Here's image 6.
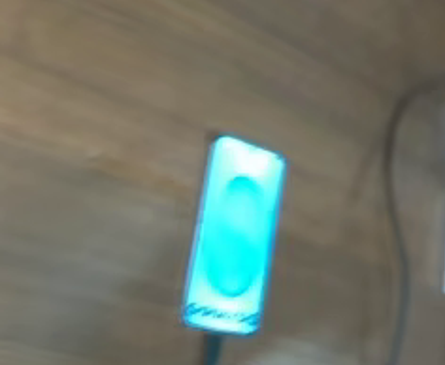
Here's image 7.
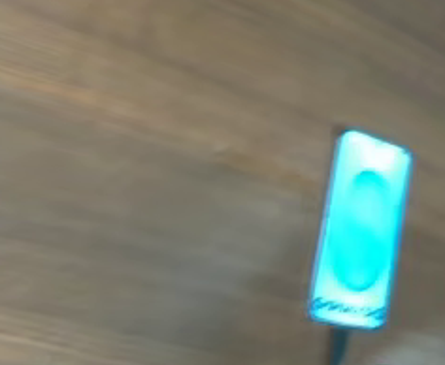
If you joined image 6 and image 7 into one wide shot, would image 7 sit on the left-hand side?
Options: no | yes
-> yes
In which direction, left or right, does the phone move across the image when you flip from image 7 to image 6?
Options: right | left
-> left
